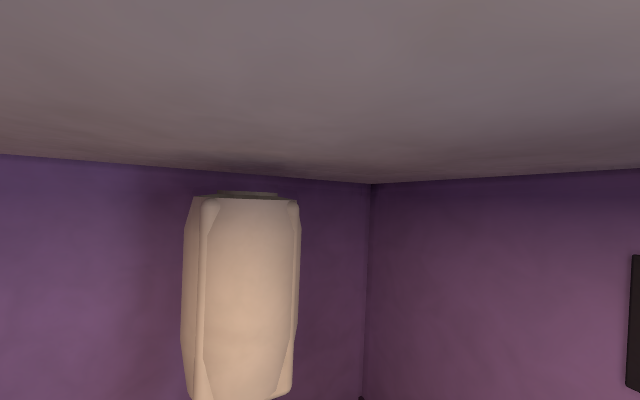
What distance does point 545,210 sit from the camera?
1324 mm

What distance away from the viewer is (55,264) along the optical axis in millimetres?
1582

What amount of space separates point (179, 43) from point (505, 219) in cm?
188.8

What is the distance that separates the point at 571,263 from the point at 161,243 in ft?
8.948

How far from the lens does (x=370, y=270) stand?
2722 mm

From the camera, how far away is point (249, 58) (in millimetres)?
332

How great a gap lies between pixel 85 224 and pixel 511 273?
2962 millimetres

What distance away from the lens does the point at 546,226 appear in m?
1.318

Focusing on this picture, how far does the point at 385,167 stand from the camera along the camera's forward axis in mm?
1357

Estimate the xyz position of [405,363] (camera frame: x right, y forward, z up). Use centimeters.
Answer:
(83.2, 220.3, -159.2)

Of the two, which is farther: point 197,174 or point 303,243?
point 303,243

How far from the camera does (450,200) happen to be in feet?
6.065

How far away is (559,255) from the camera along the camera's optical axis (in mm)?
1265

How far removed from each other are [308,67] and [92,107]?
1.918 feet

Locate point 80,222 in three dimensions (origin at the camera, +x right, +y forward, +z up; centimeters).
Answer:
(-172.8, 163.3, -16.2)

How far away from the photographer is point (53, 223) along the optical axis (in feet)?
5.159

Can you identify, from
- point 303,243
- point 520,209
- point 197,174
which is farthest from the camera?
point 303,243

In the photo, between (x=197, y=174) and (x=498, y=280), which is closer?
(x=498, y=280)

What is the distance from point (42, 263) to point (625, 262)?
133.16 inches

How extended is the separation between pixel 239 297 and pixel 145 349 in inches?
57.07

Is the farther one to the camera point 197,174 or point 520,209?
point 197,174

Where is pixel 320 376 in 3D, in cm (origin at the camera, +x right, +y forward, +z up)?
(0.6, 252.9, -197.3)

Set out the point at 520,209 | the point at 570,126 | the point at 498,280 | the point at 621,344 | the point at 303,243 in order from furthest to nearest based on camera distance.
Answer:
the point at 303,243 → the point at 498,280 → the point at 520,209 → the point at 621,344 → the point at 570,126
